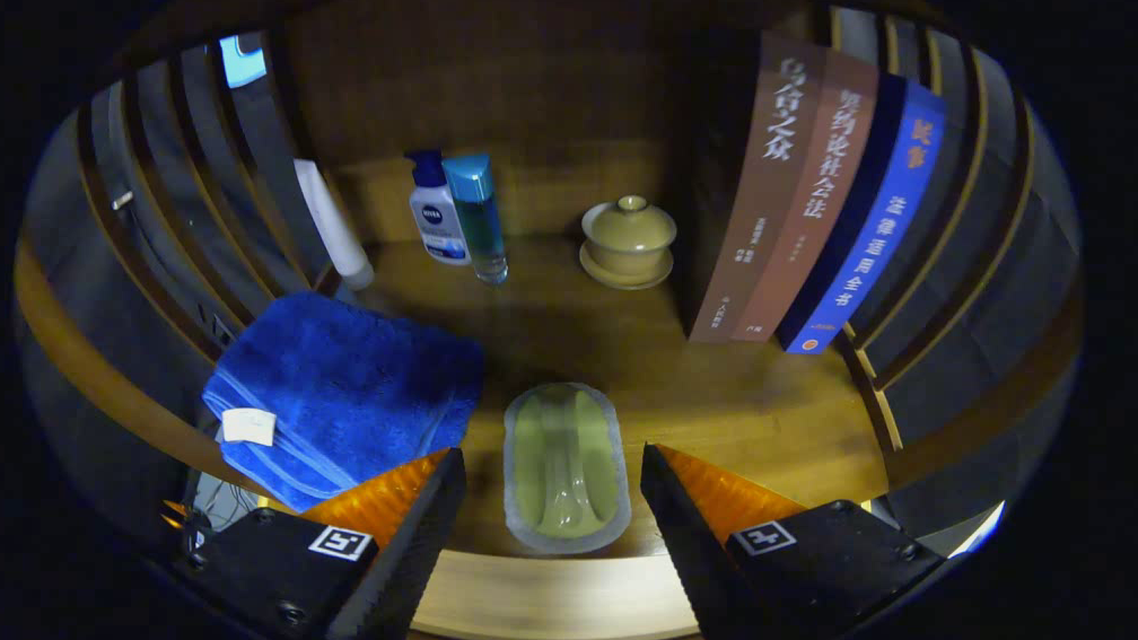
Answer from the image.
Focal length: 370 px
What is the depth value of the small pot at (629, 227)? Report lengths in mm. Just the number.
294
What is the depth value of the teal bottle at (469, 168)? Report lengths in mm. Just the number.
252
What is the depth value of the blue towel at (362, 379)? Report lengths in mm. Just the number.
206
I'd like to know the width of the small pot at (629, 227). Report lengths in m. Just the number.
0.073
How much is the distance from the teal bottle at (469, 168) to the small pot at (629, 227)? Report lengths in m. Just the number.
0.138
